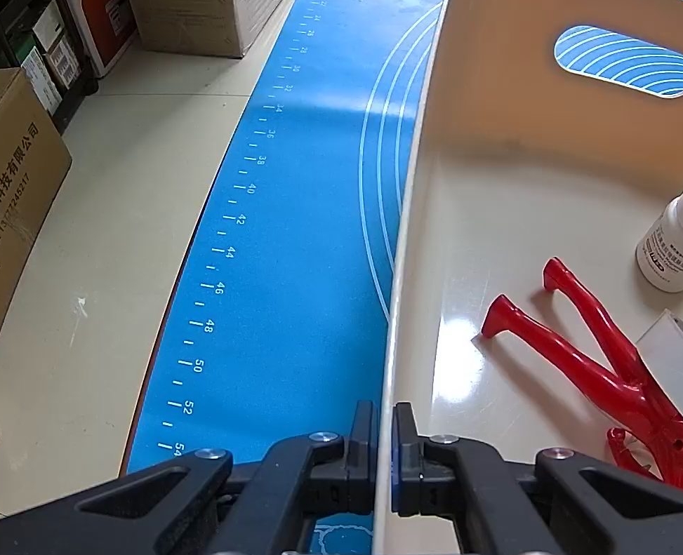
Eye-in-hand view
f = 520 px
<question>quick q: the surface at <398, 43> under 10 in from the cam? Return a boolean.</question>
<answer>false</answer>
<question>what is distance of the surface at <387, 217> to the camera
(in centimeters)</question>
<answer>~26 cm</answer>
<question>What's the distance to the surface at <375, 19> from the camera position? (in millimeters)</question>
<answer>~342 mm</answer>
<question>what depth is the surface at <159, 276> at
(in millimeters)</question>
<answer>~764 mm</answer>
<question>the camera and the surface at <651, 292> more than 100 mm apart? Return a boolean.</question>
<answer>true</answer>
